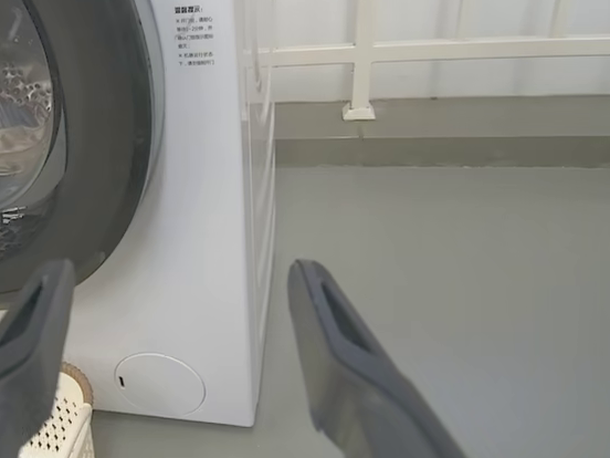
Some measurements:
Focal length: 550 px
[request] From this vantage point, how far off is the point at [599, 384]? Answer in a sentence.
[reply] Seen from the camera, the point at [599, 384] lies at a depth of 0.742 m.
[request] nearer the camera? the point at [87, 394] or the point at [295, 195]
Answer in a sentence.
[reply] Checking the point at [87, 394] against the point at [295, 195], the one with less depth is the point at [87, 394].
[request] Is the point at [11, 42] in excess of 0.62 m from the lens? (yes/no)
[reply] no
[request] What's the distance from my viewpoint to the point at [271, 430]? Answer in a sentence.
[reply] The camera's distance to the point at [271, 430] comes out to 0.644 m.
[request] If I'm looking through this camera, how far away is the point at [509, 164]? Answer in a sentence.
[reply] Seen from the camera, the point at [509, 164] lies at a depth of 1.274 m.
[request] If I'm looking through this camera, how far away is the point at [451, 316]? Answer in a sentence.
[reply] Along the camera's viewing axis, the point at [451, 316] is 0.840 m out.
